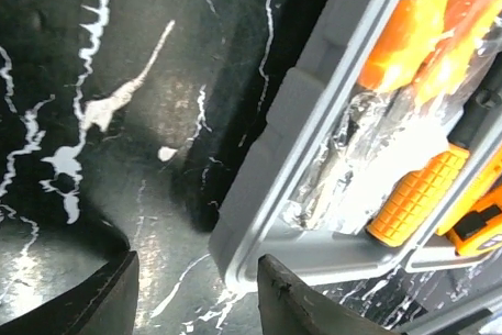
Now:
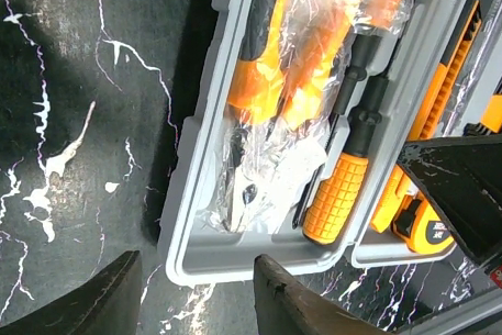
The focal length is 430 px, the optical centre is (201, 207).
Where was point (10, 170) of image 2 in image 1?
[29, 114]
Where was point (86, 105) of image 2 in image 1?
[160, 26]
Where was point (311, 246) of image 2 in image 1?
[371, 247]
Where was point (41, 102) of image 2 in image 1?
[95, 8]
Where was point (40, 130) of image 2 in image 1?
[86, 54]
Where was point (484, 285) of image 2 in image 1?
[481, 285]
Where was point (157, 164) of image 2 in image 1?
[231, 128]
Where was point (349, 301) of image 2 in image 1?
[371, 300]
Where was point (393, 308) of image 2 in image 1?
[404, 306]
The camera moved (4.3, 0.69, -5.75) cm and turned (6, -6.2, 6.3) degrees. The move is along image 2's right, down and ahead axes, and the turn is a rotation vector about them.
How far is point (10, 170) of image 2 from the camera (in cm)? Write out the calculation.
Match in image 1: (29, 114)
Lens distortion: small
Without the rotation = (29, 114) rotated by (-6, 6.2, -6.3) degrees = (77, 179)
Parallax in x = 77 - 10 = 67 px
Pixels from centre = 77 - 201 = -124 px
Depth = (focal length × move right - pixels from centre × move ahead) / parallax = (430 × 4.3 - (-124) × (-5.75)) / 67 = (1849 - 713) / 67 = 1136 / 67 = 17.0 cm
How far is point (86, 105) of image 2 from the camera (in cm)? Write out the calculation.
Match in image 1: (160, 26)
Lens distortion: small
Without the rotation = (160, 26) rotated by (-6, 6.2, -6.3) degrees = (191, 81)
Parallax in x = 191 - 86 = 105 px
Pixels from centre = 191 - 201 = -10 px
Depth = (focal length × move right - pixels from centre × move ahead) / parallax = (430 × 4.3 - (-10) × (-5.75)) / 105 = (1849 - 57.5) / 105 = 1791.5 / 105 = 17.1 cm
